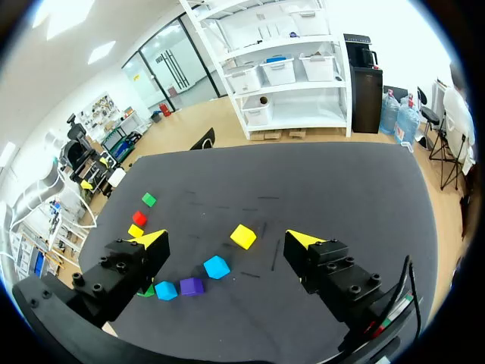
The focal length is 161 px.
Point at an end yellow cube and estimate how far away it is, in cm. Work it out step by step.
Location: (242, 236)
Opposite edges: (237, 245), (249, 228)
Size in the image = √((249 - 237)² + (245 - 228)²) = 21 px
Physical size ≈ 3.4 cm
Distance from the camera = focal length · physical size / size in the image = 161 · 3.4 / 21 = 26.1 cm
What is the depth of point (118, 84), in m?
3.335
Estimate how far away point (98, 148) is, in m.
2.758
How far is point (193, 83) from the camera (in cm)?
347.8
